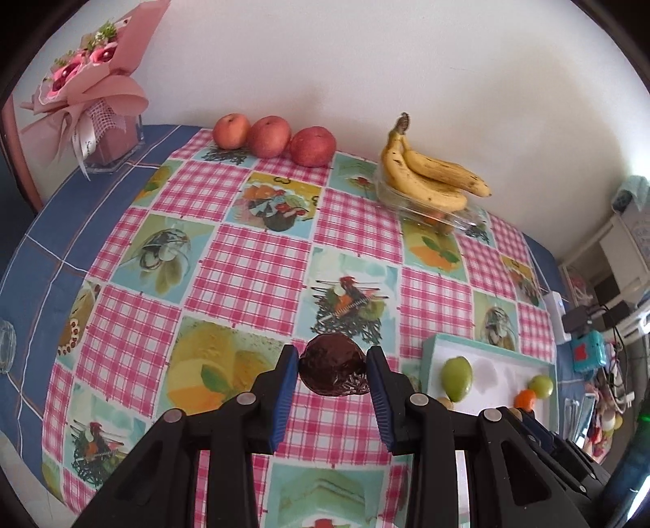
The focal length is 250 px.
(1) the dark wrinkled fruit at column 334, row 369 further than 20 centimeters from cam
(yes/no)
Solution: No
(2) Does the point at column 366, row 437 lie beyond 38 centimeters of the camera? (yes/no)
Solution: No
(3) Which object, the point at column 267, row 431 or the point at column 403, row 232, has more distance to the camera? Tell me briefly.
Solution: I'd go with the point at column 403, row 232.
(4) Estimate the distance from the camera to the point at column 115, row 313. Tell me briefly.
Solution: Maybe 20.9 centimeters.
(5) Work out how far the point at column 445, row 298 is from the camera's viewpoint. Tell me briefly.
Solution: Its depth is about 32.4 centimeters.
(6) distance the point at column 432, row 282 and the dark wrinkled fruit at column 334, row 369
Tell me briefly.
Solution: My estimate is 25.9 centimeters.
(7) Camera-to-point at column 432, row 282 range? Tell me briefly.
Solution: Roughly 32.9 centimeters.
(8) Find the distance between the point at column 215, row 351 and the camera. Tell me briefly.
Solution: Roughly 22.7 centimeters.
